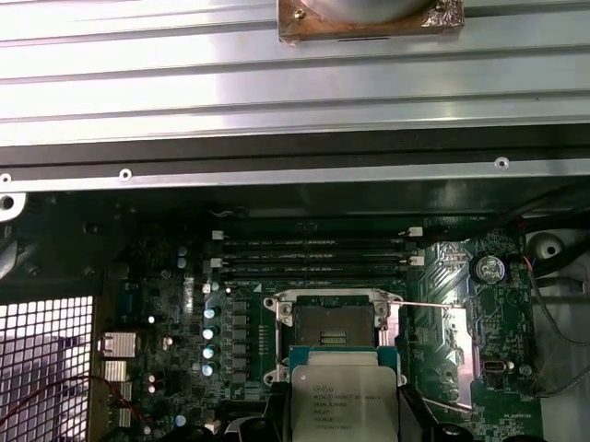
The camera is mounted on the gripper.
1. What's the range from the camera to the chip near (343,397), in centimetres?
13.2 centimetres.
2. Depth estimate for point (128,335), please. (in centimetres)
25.1 centimetres.
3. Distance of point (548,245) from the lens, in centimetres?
27.8 centimetres.
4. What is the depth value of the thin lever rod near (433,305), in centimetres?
26.6 centimetres.
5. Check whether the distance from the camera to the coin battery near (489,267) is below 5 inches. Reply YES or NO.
NO.
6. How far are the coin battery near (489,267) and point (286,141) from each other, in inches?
7.9 inches.
